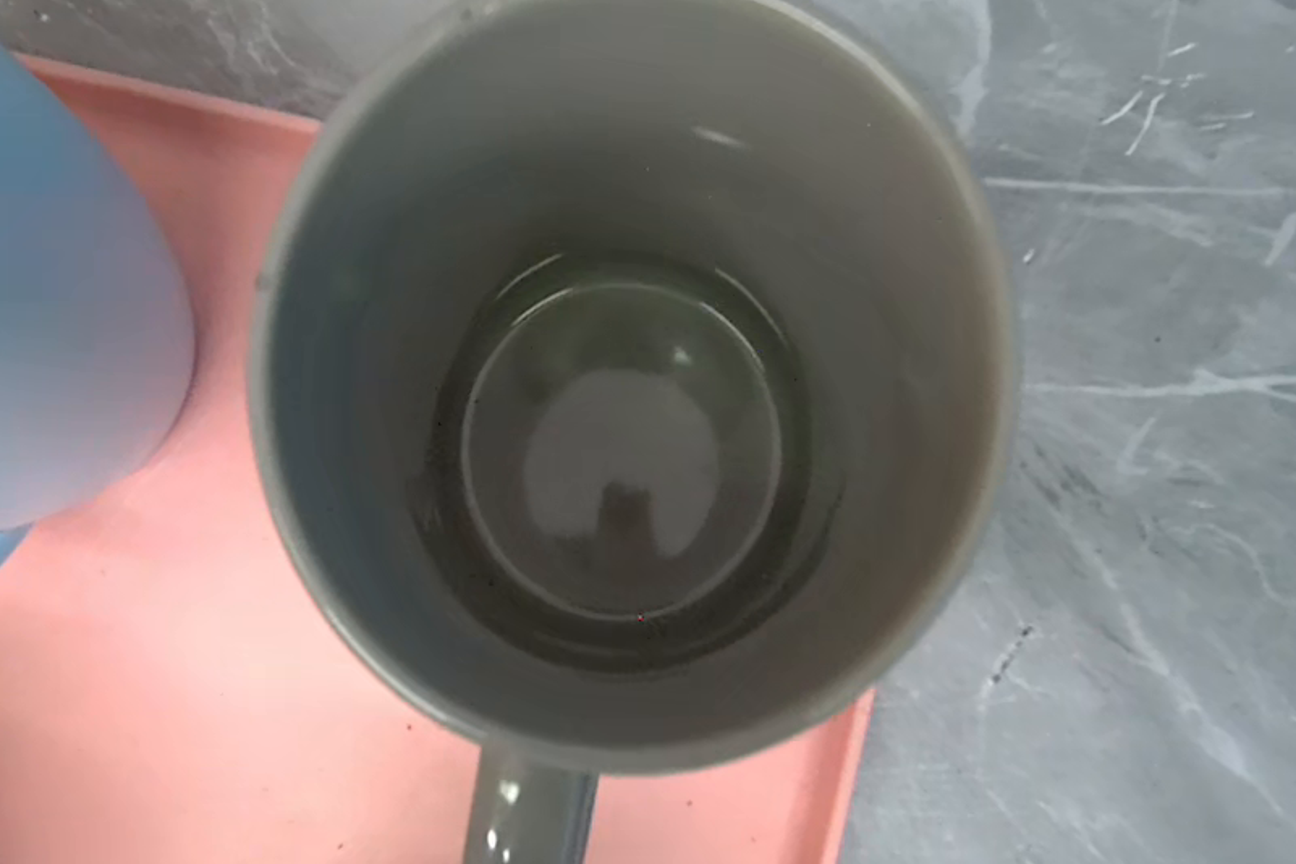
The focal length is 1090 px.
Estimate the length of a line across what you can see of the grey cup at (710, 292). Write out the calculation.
Physical span ~ 8.0 cm
Edge pixels: (349, 643), (914, 95)
Span in pixels = sqrt((914 - 349)**2 + (643 - 95)**2) = 787 px
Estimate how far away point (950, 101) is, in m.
0.225
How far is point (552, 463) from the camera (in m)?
0.224
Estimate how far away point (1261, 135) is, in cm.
22.0
